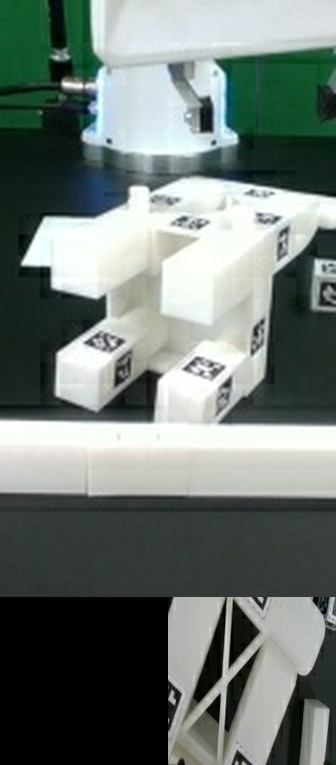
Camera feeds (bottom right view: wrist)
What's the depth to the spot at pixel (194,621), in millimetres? 119 mm
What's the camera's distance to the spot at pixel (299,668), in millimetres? 144 mm
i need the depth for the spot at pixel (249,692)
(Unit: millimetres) 134 mm
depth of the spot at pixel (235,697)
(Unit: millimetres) 229 mm
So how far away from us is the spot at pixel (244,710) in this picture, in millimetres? 131 mm
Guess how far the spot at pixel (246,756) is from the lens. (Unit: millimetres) 134 mm
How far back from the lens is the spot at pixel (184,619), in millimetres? 118 mm
